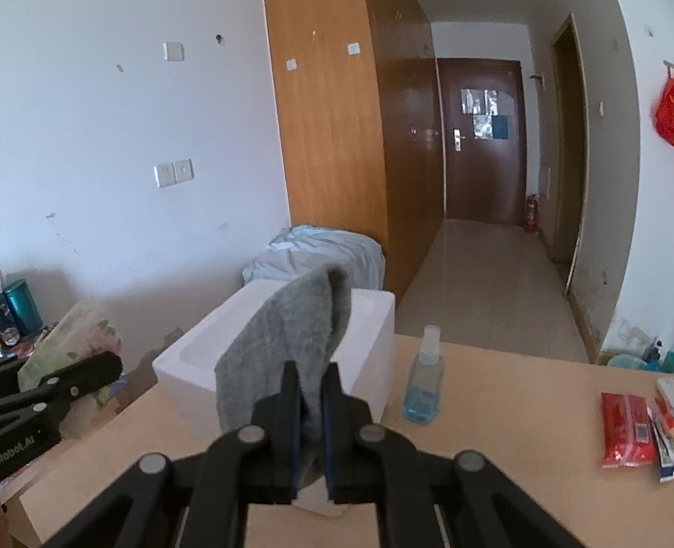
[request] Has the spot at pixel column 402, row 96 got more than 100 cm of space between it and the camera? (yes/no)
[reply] Yes.
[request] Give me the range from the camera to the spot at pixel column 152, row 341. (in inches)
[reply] Roughly 42.5 in.
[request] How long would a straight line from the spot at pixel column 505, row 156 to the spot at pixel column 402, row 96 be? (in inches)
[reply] Roughly 85.5 in.
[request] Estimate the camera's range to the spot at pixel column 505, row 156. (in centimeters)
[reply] Roughly 322.6 cm.
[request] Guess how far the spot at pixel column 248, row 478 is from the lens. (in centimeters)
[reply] Roughly 6.0 cm.
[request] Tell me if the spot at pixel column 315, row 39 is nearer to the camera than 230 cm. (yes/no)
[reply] Yes.
